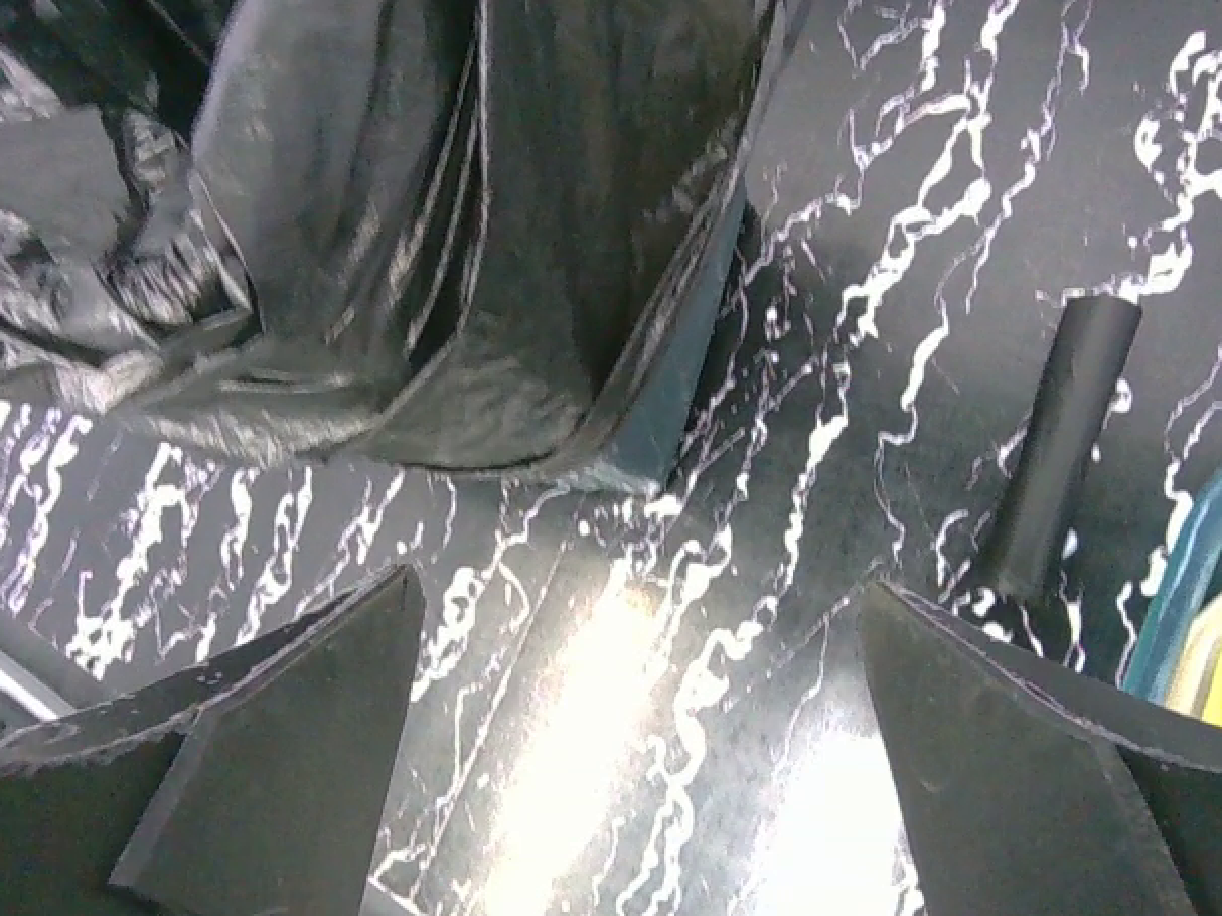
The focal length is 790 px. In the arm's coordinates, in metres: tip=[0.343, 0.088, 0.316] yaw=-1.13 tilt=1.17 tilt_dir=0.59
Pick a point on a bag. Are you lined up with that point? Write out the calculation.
Bag: at (393, 242)
Spot straight below the gripper: (829, 668)
Error right in the image: about -0.055 m
Error up in the image: about 0.083 m
Image right, in the arm's axes = (cos(yaw), sin(yaw)) = (cos(-1.13), sin(-1.13)) = (0.427, -0.904)
Image up, in the arm's axes = (-sin(yaw), cos(yaw)) = (0.904, 0.427)
Move = error right * image right + error up * image up = -0.055 * (0.427, -0.904) + 0.083 * (0.904, 0.427) = (0.052, 0.085) m
Target = tip + move = (0.343, 0.088) + (0.052, 0.085) = (0.395, 0.173) m
Distance to move = sqrt(0.052^2 + 0.085^2) = 0.100 m
Lined up (within 0.02 m)? 0.100 >= 0.02, so no
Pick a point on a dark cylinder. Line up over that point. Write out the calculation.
Dark cylinder: at (1055, 445)
Spot straight below the gripper: (829, 668)
Error right in the image: about 0.119 m
Error up in the image: about 0.101 m
Image right, in the arm's axes = (cos(yaw), sin(yaw)) = (cos(-1.13), sin(-1.13)) = (0.427, -0.904)
Image up, in the arm's axes = (-sin(yaw), cos(yaw)) = (0.904, 0.427)
Move = error right * image right + error up * image up = 0.119 * (0.427, -0.904) + 0.101 * (0.904, 0.427) = (0.142, -0.064) m
Target = tip + move = (0.343, 0.088) + (0.142, -0.064) = (0.485, 0.024) m
Distance to move = sqrt(0.142^2 + (-0.064)^2) = 0.156 m
Lined up before the move (within 0.02 m)? 0.156 >= 0.02, so no
